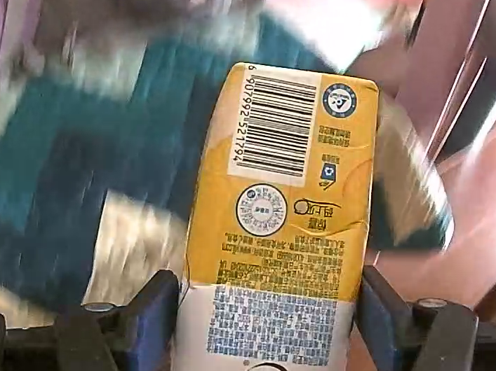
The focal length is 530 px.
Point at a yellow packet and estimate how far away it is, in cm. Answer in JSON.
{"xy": [285, 176], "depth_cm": 12.8}
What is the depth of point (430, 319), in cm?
10.1
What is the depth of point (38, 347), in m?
0.087
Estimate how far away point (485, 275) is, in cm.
86.5
